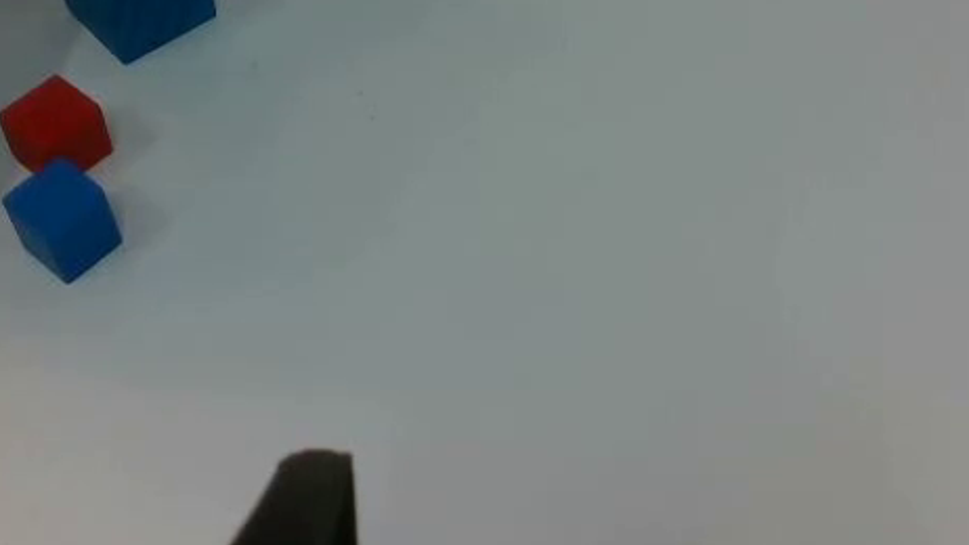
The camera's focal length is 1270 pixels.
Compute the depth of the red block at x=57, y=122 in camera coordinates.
50.8 centimeters
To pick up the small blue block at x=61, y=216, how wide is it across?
3.8 centimeters
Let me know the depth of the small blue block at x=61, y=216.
47.3 centimeters
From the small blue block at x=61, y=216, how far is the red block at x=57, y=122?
5.2 centimeters
